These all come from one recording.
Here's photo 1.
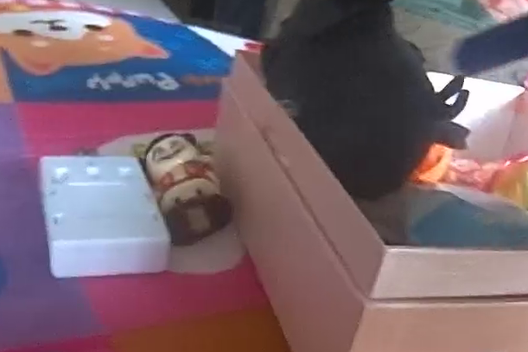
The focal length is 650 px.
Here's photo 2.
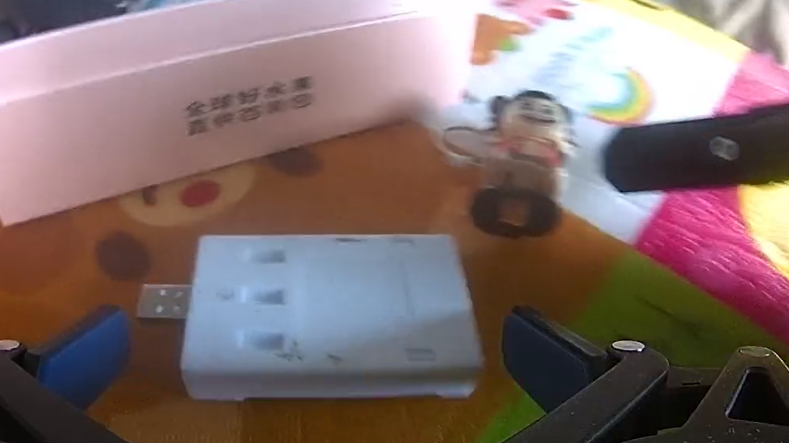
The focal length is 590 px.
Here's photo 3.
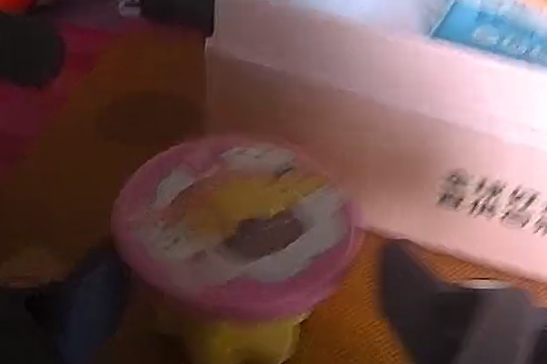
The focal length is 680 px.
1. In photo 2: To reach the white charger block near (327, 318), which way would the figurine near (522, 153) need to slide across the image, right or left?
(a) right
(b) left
b
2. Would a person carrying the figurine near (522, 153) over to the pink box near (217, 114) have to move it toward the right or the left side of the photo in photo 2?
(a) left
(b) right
a
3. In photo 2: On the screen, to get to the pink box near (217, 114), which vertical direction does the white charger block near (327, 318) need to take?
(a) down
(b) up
b
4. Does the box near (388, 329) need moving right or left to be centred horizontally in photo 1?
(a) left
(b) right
a
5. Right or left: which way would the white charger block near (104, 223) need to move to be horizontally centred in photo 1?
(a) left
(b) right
b
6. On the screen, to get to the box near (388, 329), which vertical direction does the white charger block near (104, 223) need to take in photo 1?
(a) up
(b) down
b
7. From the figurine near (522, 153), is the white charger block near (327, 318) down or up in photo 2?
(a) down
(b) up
a
